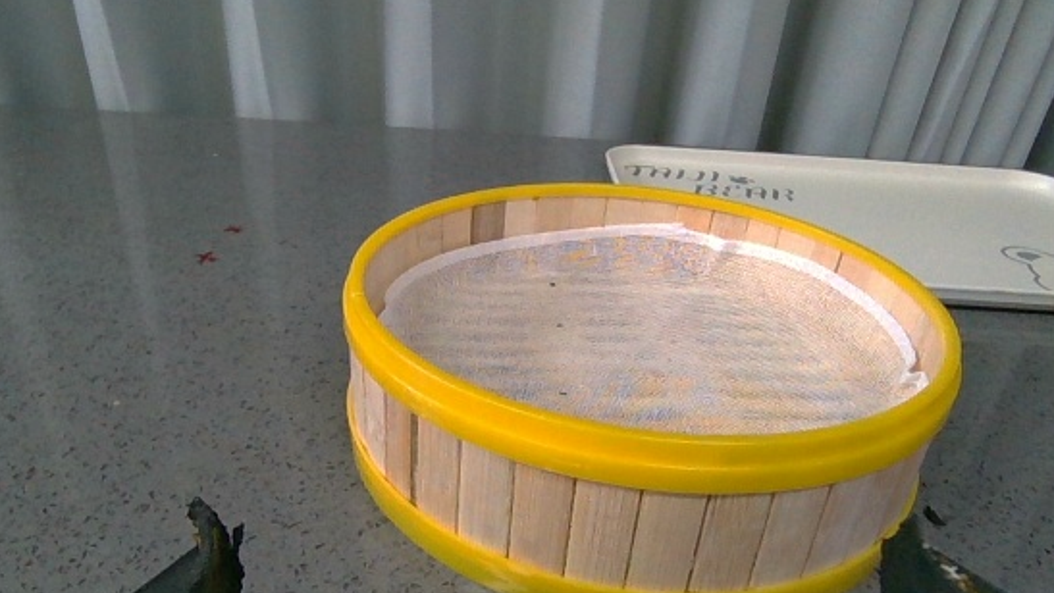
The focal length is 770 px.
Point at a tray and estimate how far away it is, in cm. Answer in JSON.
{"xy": [1010, 239], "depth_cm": 54.7}
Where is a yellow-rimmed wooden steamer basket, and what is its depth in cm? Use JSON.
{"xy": [577, 515], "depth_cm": 21.1}
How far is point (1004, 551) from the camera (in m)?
0.265
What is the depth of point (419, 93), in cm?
71.5
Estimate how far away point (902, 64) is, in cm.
68.1
